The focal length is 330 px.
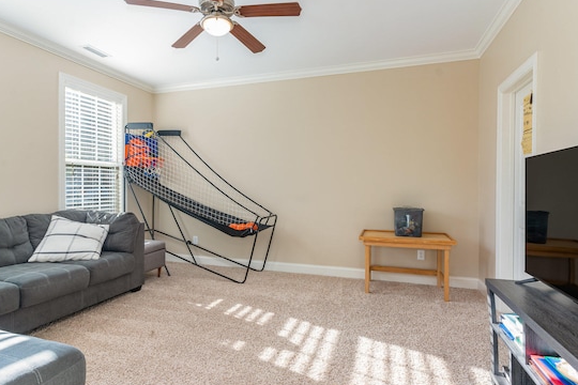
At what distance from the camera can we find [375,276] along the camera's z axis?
3.91m

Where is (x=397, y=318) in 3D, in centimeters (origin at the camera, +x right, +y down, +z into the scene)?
(90, 105, 275)

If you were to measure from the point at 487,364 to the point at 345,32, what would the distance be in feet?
9.44

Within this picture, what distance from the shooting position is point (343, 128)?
13.3 feet

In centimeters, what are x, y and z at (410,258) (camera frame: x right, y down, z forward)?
(138, 75, 380)

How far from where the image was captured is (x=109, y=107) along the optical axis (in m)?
4.18

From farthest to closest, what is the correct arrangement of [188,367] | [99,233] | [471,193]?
[471,193], [99,233], [188,367]

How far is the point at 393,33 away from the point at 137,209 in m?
3.82

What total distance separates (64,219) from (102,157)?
1.22 meters

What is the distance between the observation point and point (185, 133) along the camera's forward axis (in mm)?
4676

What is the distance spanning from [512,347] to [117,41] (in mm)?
3958

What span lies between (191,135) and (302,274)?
246cm

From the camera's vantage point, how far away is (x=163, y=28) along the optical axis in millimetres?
3041

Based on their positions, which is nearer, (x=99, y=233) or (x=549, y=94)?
(x=549, y=94)

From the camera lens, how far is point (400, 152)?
12.7 ft

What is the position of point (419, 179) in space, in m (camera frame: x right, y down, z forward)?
(1.47, -0.15, 3.80)

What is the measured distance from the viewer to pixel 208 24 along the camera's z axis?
2.36m

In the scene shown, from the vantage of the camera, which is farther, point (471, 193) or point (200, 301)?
point (471, 193)

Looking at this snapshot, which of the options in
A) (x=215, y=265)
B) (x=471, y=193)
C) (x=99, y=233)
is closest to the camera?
(x=99, y=233)

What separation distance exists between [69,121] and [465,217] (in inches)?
176

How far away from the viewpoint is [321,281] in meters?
3.80

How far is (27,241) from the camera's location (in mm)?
2820

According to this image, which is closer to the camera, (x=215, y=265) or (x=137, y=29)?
(x=137, y=29)
